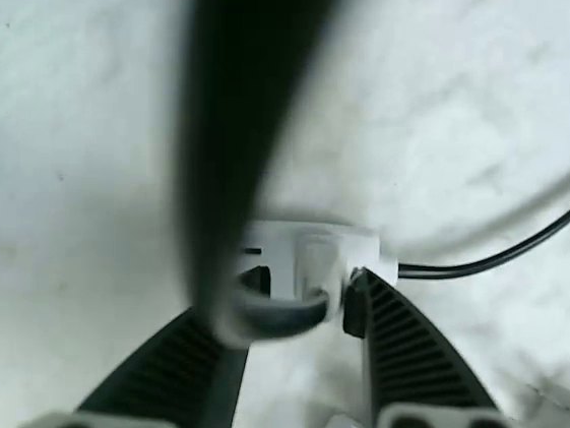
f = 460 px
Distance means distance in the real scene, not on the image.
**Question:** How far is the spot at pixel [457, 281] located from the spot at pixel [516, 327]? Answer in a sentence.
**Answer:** The estimated distance from the spot at pixel [516, 327] to the spot at pixel [457, 281] is 2.7 cm.

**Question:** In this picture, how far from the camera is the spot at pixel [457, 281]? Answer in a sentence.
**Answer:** The camera sees the spot at pixel [457, 281] at a depth of 15.8 cm.

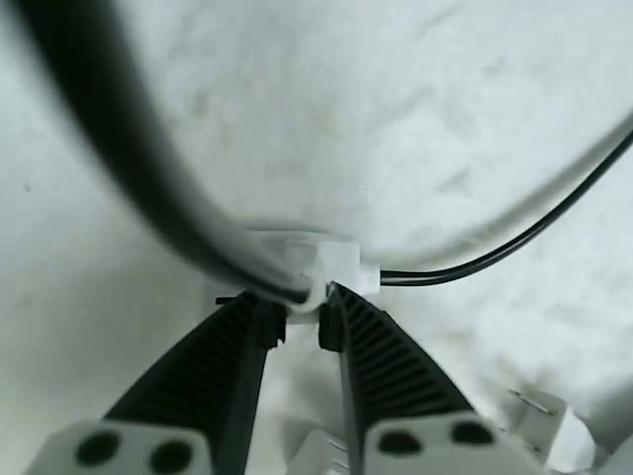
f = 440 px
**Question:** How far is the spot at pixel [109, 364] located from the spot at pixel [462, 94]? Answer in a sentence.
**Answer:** The estimated distance from the spot at pixel [462, 94] to the spot at pixel [109, 364] is 14.2 cm.

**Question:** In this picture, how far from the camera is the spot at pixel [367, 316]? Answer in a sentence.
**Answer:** The camera sees the spot at pixel [367, 316] at a depth of 11.8 cm.

